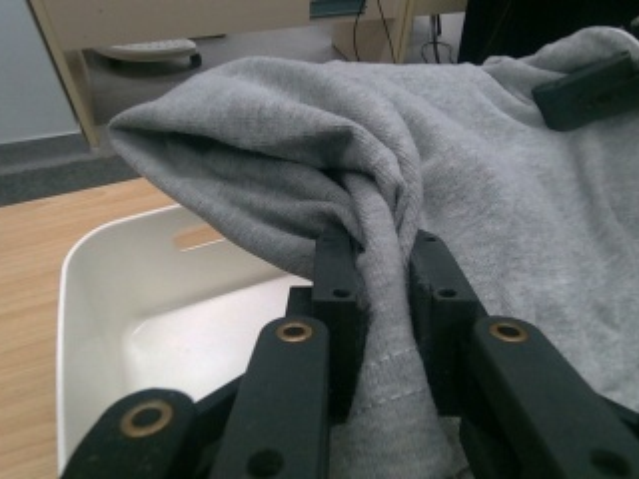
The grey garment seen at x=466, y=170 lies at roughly 6.2 inches from the camera.
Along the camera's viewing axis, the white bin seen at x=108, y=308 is 12.3 inches out.
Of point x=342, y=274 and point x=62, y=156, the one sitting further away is point x=62, y=156.
